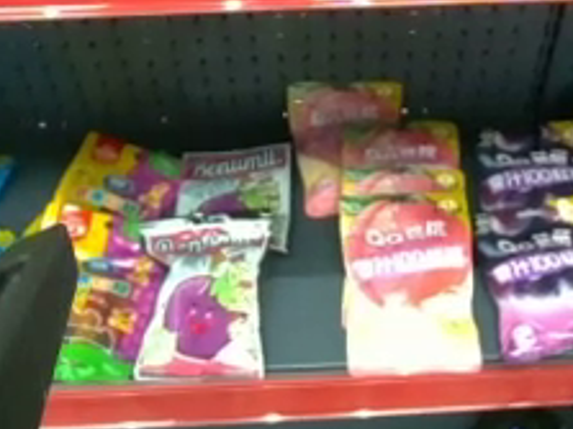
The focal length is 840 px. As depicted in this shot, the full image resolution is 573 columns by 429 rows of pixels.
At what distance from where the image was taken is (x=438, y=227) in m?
0.72

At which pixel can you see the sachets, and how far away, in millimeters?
(407, 242), 717 millimeters

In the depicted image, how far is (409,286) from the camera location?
702 millimetres

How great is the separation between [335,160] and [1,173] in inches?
12.39

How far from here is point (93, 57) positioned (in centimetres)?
81.0

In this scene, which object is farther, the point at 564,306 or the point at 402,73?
the point at 402,73

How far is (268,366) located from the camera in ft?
2.26

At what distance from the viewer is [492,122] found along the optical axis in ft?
2.82

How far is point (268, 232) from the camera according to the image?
2.400 ft

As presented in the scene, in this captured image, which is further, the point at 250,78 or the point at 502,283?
the point at 250,78

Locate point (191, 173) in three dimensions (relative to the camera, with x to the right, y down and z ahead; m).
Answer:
(-0.089, -0.036, 0.819)

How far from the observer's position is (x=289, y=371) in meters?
0.69

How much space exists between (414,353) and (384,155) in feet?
0.68

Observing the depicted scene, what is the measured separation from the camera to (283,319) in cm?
71.7

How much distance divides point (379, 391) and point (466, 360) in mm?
77

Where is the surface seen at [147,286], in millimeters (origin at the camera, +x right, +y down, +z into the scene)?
(-119, 65, 735)

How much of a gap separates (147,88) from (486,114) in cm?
34.0
